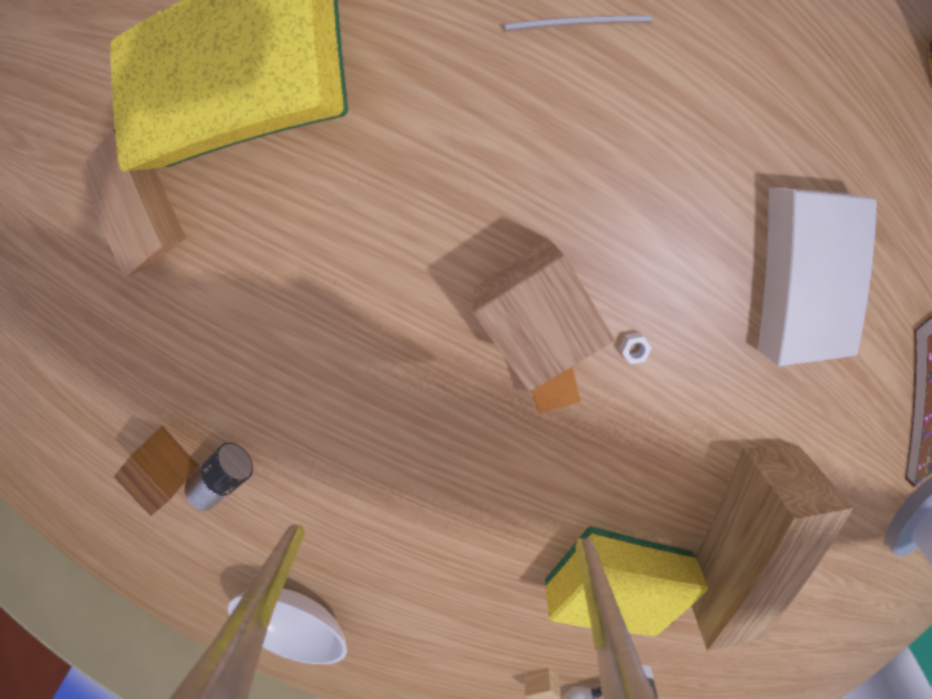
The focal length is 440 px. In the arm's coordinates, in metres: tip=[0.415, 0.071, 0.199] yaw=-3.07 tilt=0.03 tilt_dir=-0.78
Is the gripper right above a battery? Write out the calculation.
Battery: at (218, 477)
Spot straight below the gripper: (458, 386)
Offset right in the image ≈ -0.138 m
Offset up in the image ≈ -0.054 m
Image right, in the arm's axes = (cos(yaw), sin(yaw)) = (cos(-3.07), sin(-3.07)) = (-0.997, -0.072)
Image up, in the arm's axes = (-sin(yaw), cos(yaw)) = (0.072, -0.997)
Move = offset right * image right + offset up * image up = -0.138 * (-0.997, -0.072) + (-0.054) * (0.072, -0.997) = (0.134, 0.064) m
New position = tip + move = (0.415, 0.071) + (0.134, 0.064) = (0.549, 0.135) m
Length of the move = sqrt(0.134^2 + 0.064^2) = 0.148 m
Lined up (within 0.02 m)? 0.148 >= 0.02, so no
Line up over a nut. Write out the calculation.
Nut: at (638, 355)
Spot straight below the gripper: (458, 386)
Offset right in the image ≈ 0.087 m
Offset up in the image ≈ 0.021 m
Image right, in the arm's axes = (cos(yaw), sin(yaw)) = (cos(-3.07), sin(-3.07)) = (-0.997, -0.072)
Image up, in the arm's axes = (-sin(yaw), cos(yaw)) = (0.072, -0.997)
Move = offset right * image right + offset up * image up = 0.087 * (-0.997, -0.072) + 0.021 * (0.072, -0.997) = (-0.085, -0.027) m
New position = tip + move = (0.415, 0.071) + (-0.085, -0.027) = (0.330, 0.044) m
Length of the move = sqrt((-0.085)^2 + (-0.027)^2) = 0.089 m
Lined up already (within 0.02 m)? 0.089 >= 0.02, so no
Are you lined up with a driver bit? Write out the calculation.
Driver bit: at (577, 22)
Spot straight below the gripper: (458, 386)
Offset right in the image ≈ 0.048 m
Offset up in the image ≈ 0.172 m
Image right, in the arm's axes = (cos(yaw), sin(yaw)) = (cos(-3.07), sin(-3.07)) = (-0.997, -0.072)
Image up, in the arm's axes = (-sin(yaw), cos(yaw)) = (0.072, -0.997)
Move = offset right * image right + offset up * image up = 0.048 * (-0.997, -0.072) + 0.172 * (0.072, -0.997) = (-0.035, -0.175) m
New position = tip + move = (0.415, 0.071) + (-0.035, -0.175) = (0.380, -0.104) m
Length of the move = sqrt((-0.035)^2 + (-0.175)^2) = 0.178 m
Lined up (within 0.02 m)? 0.178 >= 0.02, so no
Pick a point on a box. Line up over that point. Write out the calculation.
Box: at (816, 275)
Spot straight below the gripper: (458, 386)
Offset right in the image ≈ 0.171 m
Offset up in the image ≈ 0.073 m
Image right, in the arm's axes = (cos(yaw), sin(yaw)) = (cos(-3.07), sin(-3.07)) = (-0.997, -0.072)
Image up, in the arm's axes = (-sin(yaw), cos(yaw)) = (0.072, -0.997)
Move = offset right * image right + offset up * image up = 0.171 * (-0.997, -0.072) + 0.073 * (0.072, -0.997) = (-0.165, -0.085) m
New position = tip + move = (0.415, 0.071) + (-0.165, -0.085) = (0.250, -0.014) m
Length of the move = sqrt((-0.165)^2 + (-0.085)^2) = 0.186 m
Lined up already (within 0.02 m)? 0.186 >= 0.02, so no
